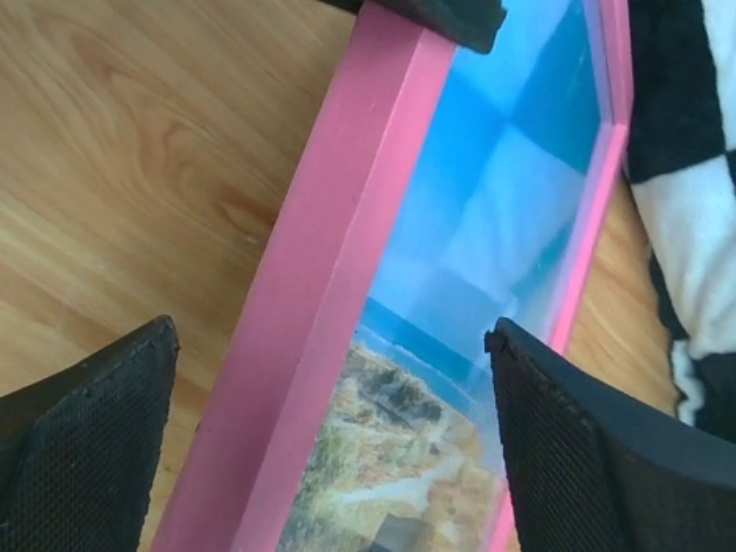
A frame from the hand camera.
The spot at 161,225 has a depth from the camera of 34cm.
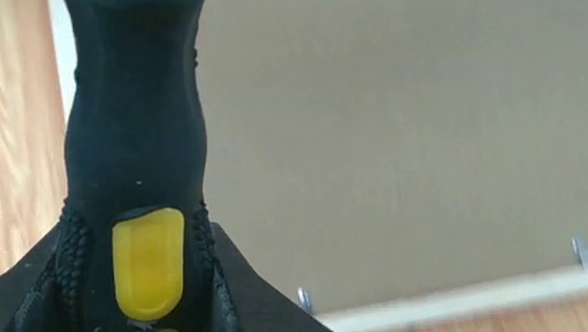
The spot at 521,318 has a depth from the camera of 43cm.
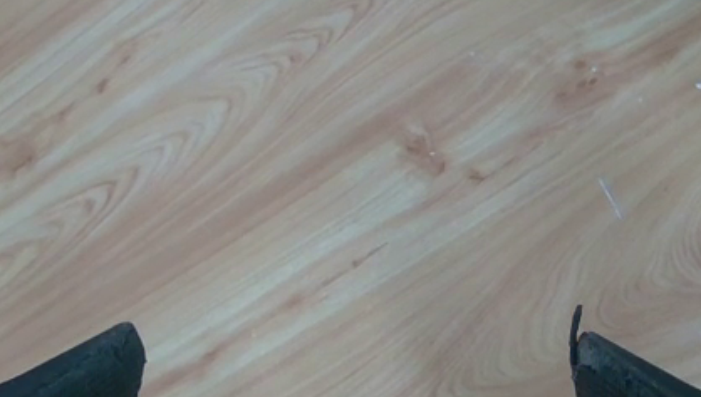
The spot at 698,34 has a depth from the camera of 36cm.
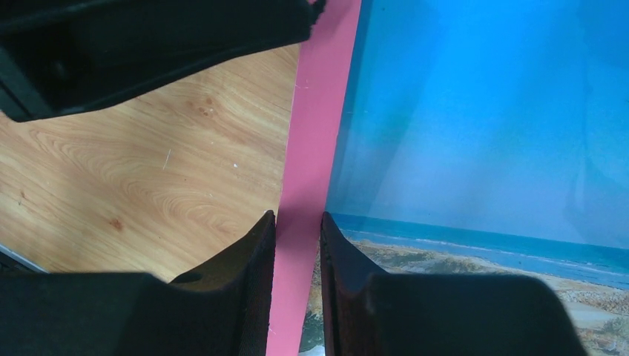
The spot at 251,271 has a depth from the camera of 9cm.
